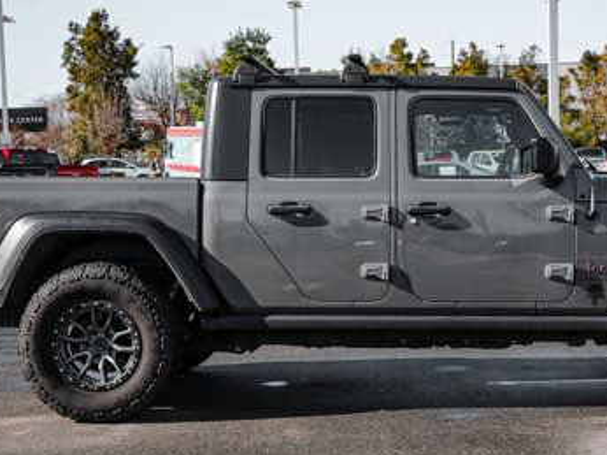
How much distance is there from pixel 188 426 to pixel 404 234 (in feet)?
5.70

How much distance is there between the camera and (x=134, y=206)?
678 centimetres

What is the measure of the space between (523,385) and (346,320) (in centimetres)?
181

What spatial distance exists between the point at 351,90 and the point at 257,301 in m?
1.41

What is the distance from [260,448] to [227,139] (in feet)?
6.18

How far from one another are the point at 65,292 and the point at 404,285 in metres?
2.01

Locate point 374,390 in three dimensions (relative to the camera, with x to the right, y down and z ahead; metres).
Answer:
(0.49, 1.14, 7.82)

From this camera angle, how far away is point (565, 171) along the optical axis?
6.70 metres

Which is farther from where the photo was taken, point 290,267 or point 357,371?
point 357,371

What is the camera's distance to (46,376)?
6.82m

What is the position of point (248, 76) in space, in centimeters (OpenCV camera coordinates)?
(-33, -91, 694)

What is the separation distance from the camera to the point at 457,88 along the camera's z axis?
22.6 feet

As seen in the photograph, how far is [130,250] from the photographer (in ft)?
23.0

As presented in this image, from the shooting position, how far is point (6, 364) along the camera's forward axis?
8987 millimetres

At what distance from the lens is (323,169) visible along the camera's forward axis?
6871 millimetres

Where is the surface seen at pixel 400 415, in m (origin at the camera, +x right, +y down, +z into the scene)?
(0.61, 1.17, 6.98)

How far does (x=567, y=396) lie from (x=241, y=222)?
8.34ft

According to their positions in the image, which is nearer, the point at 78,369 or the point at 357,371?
the point at 78,369

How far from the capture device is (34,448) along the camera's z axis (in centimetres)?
629

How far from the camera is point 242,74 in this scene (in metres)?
6.93

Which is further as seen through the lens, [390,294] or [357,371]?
[357,371]
